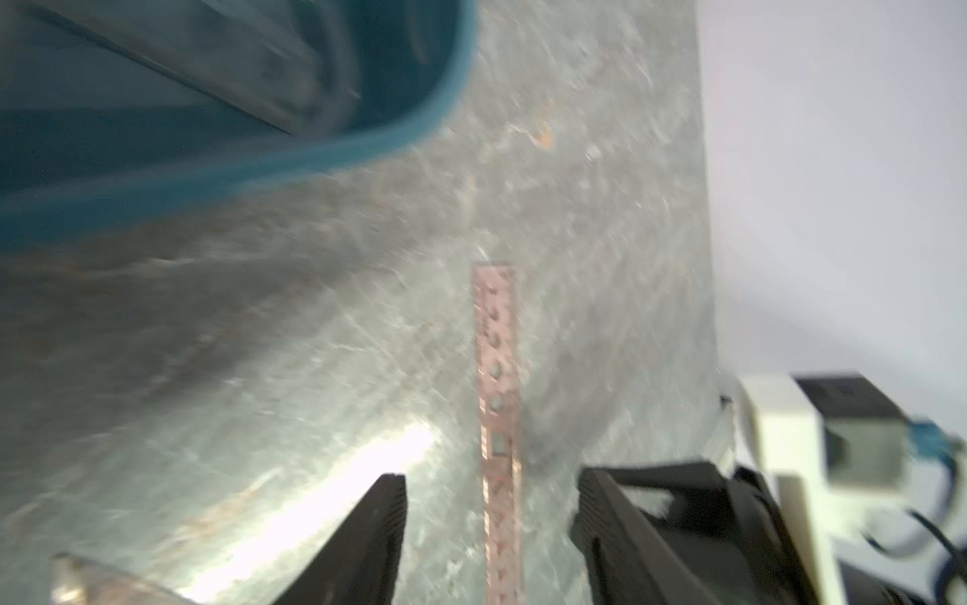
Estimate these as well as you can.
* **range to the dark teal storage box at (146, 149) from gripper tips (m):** 0.140
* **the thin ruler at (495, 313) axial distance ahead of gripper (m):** 0.113
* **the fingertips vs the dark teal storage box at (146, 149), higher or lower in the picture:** lower
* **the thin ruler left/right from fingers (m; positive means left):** -0.005
